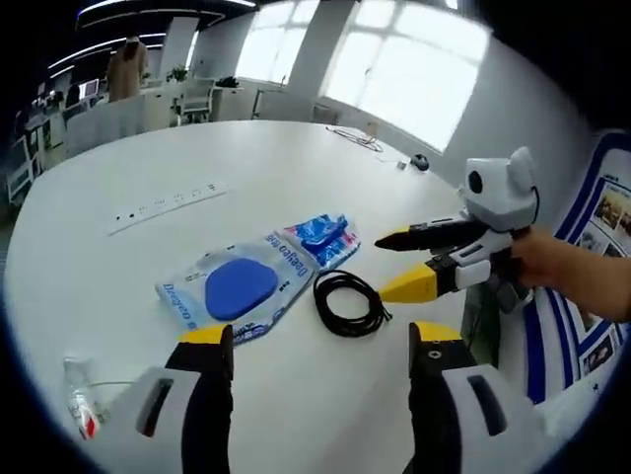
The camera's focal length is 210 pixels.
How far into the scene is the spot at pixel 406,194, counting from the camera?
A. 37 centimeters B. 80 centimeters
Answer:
B
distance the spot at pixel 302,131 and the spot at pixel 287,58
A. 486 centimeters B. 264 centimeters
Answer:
B
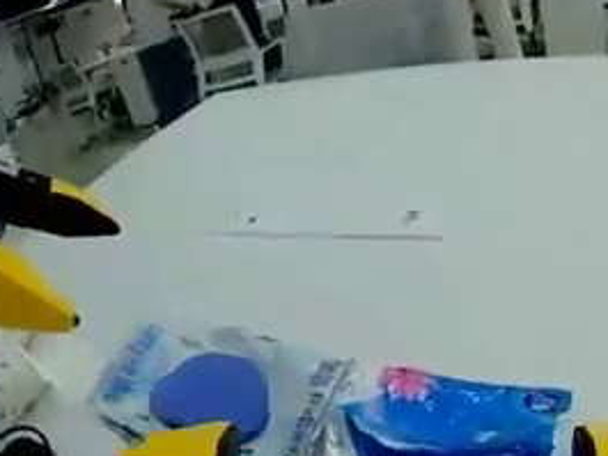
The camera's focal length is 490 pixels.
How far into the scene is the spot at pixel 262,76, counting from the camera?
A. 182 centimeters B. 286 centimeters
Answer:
B
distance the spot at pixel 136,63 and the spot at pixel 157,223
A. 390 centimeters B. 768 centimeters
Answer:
A
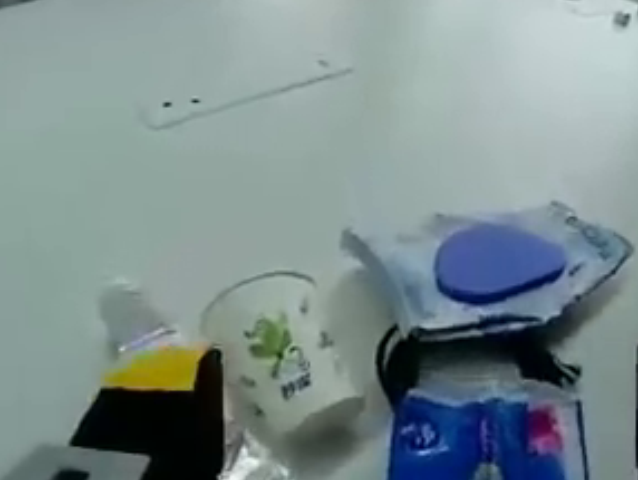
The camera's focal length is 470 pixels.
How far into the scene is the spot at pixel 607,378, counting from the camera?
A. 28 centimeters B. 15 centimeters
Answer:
A
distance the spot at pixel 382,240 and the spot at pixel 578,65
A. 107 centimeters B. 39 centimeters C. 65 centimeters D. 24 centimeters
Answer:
C
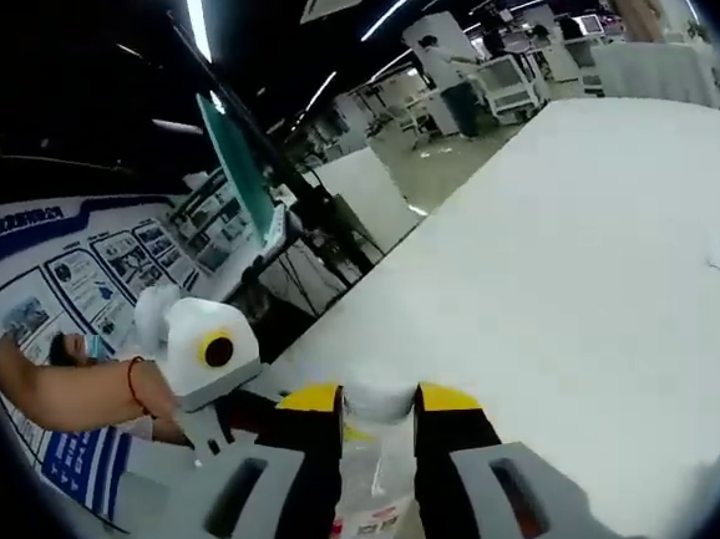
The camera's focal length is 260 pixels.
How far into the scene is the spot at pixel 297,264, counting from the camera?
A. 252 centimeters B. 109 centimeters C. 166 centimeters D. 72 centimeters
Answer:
C
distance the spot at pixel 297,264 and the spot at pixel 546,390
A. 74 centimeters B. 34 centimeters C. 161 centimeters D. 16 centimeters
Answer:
C
